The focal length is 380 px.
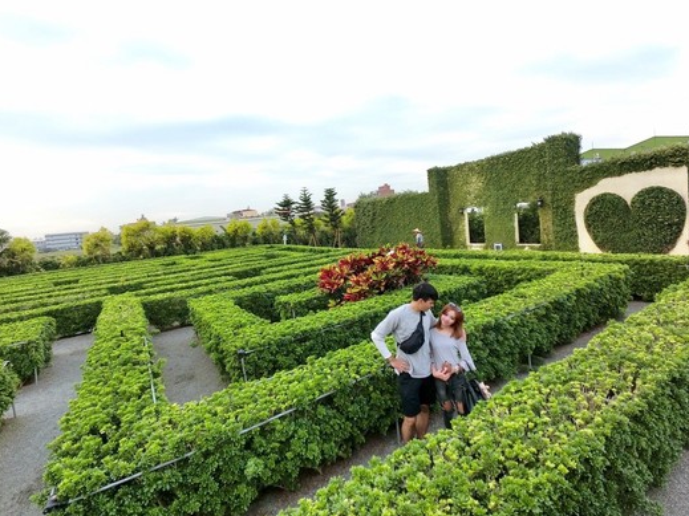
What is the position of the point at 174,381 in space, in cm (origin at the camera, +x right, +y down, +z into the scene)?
(-304, 222, 689)

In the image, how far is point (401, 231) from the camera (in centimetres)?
2448

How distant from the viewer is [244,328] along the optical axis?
6186 millimetres

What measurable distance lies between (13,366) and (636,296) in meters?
13.3

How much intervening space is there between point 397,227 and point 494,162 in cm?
781

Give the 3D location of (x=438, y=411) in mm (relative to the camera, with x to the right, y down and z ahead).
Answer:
(1155, 1887, 4658)

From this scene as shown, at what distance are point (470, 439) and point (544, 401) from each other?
0.85 meters

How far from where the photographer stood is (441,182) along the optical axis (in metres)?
21.2

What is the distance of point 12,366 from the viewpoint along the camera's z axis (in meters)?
7.18

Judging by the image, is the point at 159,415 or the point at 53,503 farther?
the point at 159,415

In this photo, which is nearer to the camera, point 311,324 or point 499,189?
point 311,324

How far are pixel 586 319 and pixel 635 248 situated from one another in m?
8.28

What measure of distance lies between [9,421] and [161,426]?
14.3 ft

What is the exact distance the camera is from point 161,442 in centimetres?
320

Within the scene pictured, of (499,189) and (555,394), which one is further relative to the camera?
(499,189)

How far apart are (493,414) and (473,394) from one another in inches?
24.0

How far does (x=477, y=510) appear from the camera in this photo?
211 cm

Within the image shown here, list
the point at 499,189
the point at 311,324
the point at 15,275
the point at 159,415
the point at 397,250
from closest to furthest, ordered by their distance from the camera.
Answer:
the point at 159,415 < the point at 311,324 < the point at 397,250 < the point at 499,189 < the point at 15,275

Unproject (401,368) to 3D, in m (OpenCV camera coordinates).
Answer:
(0.56, 1.07, 3.71)

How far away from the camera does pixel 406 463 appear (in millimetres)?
2554

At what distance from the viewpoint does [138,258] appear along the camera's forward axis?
32753 millimetres

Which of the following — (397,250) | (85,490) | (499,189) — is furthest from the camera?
(499,189)

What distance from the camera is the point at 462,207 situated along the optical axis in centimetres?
2054
